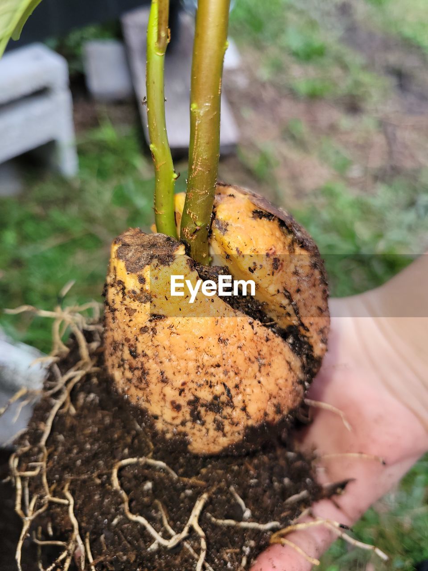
What's the distance from my viewpoint to the white concrete block at <107, 70> (feet)? Reply in plain English.
Answer:
It's roughly 8.1 ft from the lens.
